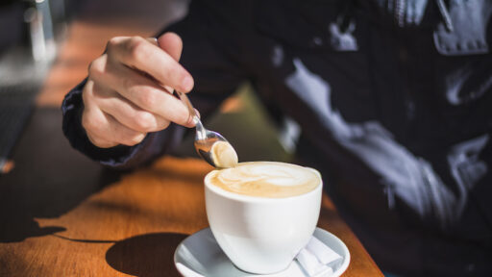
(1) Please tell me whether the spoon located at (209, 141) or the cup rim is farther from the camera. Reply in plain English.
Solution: I'd go with the spoon.
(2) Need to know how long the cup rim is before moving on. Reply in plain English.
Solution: 3.5 inches end to end.
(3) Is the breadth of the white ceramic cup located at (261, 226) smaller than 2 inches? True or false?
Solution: False.
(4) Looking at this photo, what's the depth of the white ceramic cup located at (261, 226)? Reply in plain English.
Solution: About 19.4 inches from the camera.
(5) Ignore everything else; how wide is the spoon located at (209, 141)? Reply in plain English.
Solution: 1.1 inches
